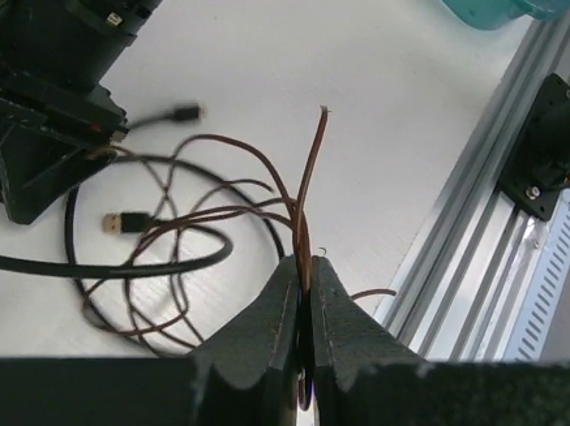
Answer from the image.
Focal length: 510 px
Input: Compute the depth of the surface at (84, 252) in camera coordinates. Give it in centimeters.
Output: 33.7
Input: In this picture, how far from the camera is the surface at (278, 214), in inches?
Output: 15.5
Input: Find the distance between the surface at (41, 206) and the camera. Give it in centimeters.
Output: 30.9
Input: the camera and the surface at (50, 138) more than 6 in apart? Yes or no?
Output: yes
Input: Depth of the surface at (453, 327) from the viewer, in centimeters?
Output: 43.8
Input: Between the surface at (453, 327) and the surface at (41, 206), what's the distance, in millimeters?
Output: 338
